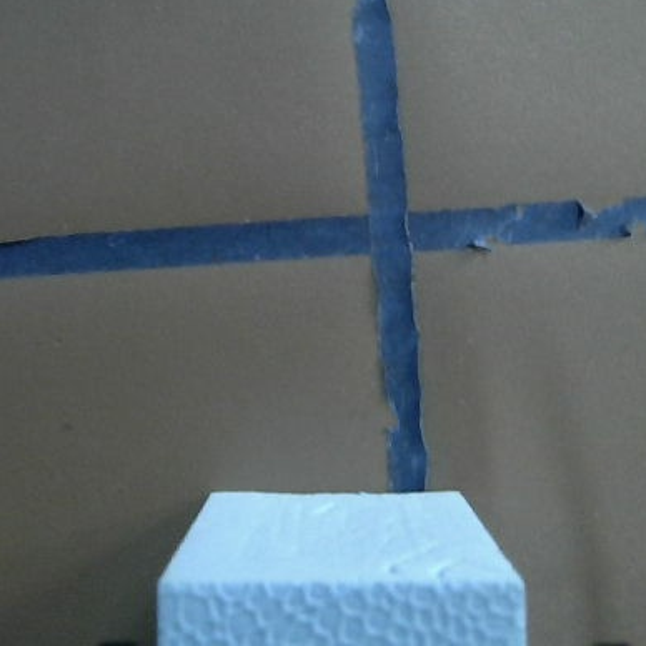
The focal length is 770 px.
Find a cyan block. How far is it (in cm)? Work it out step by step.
Pixel: (400, 570)
Opposite edges: (167, 569), (513, 569)
Span in the image = 513 - 167 = 346 px
True span ≈ 5.8 cm
Depth = focal length · true span / span in the image = 770 · 5.8 / 346 = 12.9 cm
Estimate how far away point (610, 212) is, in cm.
18.7
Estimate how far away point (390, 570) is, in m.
0.129
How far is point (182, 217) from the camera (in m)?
0.188
